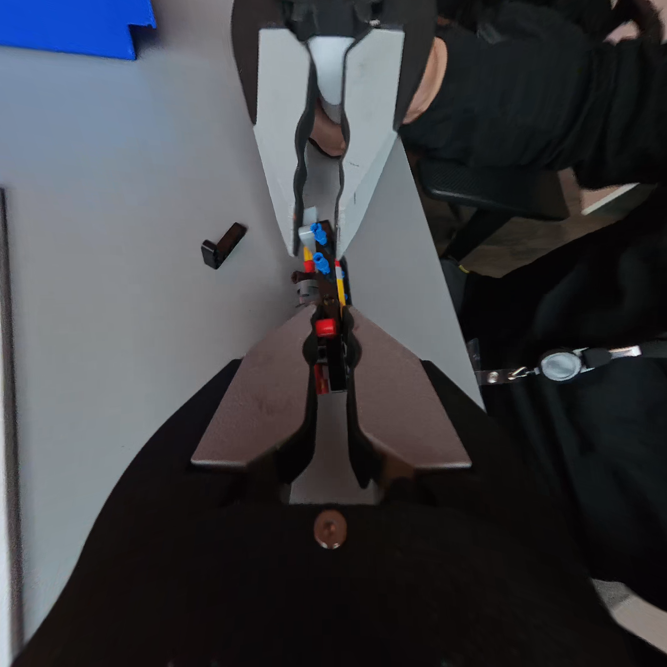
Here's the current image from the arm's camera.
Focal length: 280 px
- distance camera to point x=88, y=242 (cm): 16.9
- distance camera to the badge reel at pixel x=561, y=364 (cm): 24.5
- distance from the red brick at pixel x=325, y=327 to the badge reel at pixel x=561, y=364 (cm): 23.9
